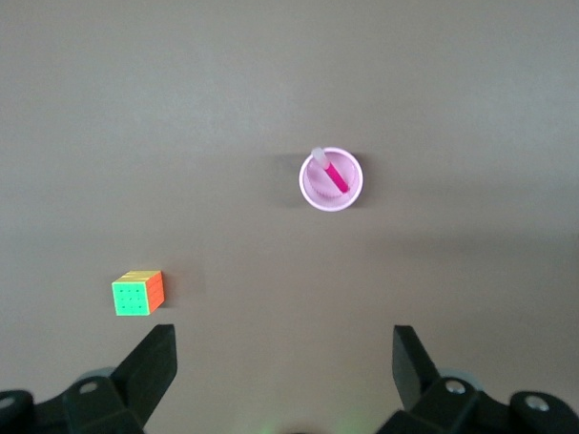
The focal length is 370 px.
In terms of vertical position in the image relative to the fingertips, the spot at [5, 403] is further down.
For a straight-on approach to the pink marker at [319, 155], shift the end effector 25 millimeters to the right and 106 millimeters up.
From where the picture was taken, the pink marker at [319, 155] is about 507 millimeters away.
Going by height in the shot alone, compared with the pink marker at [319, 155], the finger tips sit lower.
